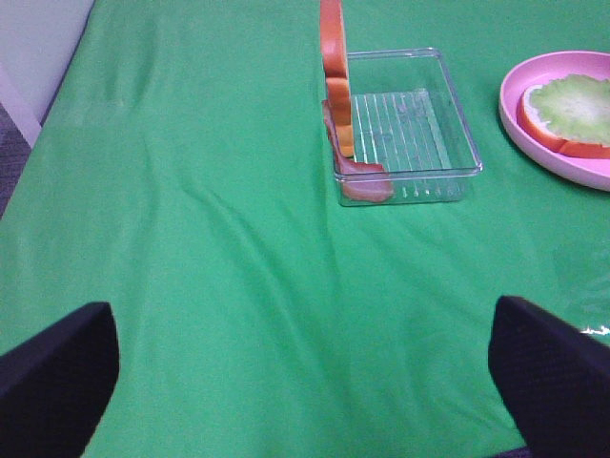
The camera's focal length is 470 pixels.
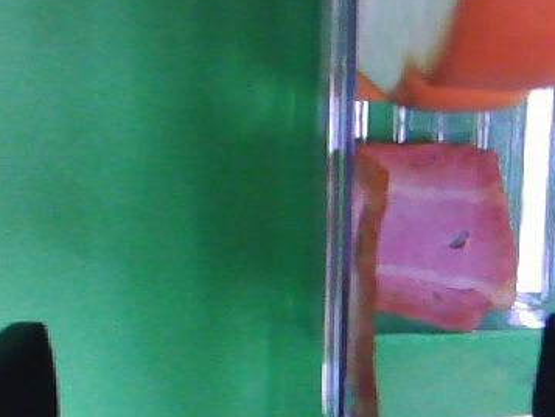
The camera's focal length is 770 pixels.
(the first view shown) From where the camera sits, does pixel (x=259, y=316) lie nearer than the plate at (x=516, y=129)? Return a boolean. True
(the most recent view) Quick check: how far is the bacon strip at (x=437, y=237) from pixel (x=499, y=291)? About 2.4 cm
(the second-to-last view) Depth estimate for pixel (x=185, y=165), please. About 49.9 cm
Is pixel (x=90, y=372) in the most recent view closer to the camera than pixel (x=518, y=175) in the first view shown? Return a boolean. True
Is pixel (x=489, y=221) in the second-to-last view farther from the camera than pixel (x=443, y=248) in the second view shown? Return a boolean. True
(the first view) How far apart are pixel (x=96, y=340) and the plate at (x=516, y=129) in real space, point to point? About 46.7 cm
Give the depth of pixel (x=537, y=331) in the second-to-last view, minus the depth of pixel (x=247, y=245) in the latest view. -9.9 cm
